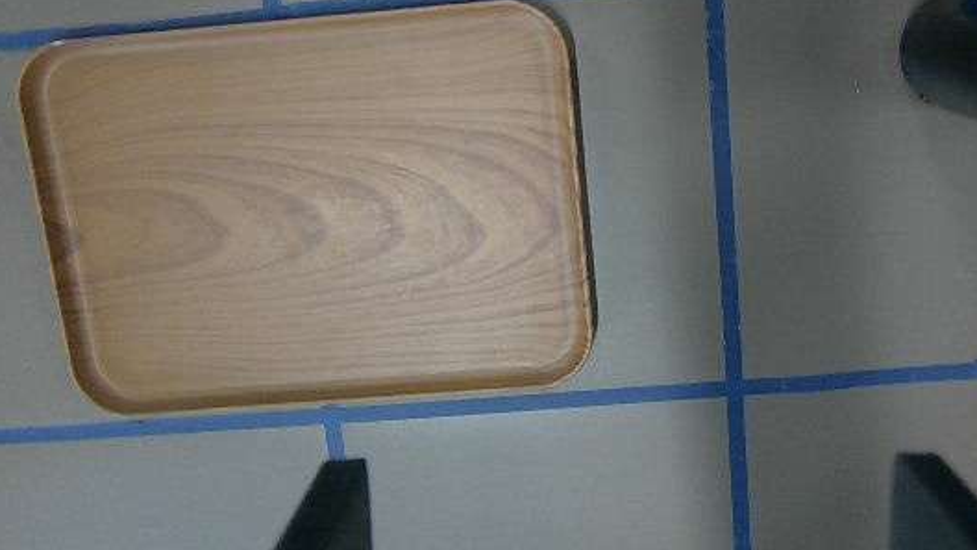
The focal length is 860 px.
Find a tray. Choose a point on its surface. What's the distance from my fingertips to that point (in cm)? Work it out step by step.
Where the fingertips would meet: at (624, 477), depth: about 16.0 cm
Tray: at (304, 212), depth: about 49.3 cm
Forward = object depth - fingertip depth = 49.3 - 16.0 = 33.3 cm
Right of the fingertips: about -16.0 cm
Down from the fingertips: about -3.1 cm
Total distance = sqrt(forward^2 + right^2 + down^2) = sqrt(33.3^2 + (-16.0)^2 + (-3.1)^2) = 37.1 cm
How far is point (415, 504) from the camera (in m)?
0.527
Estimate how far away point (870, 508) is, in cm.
51.8
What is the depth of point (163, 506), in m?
0.533
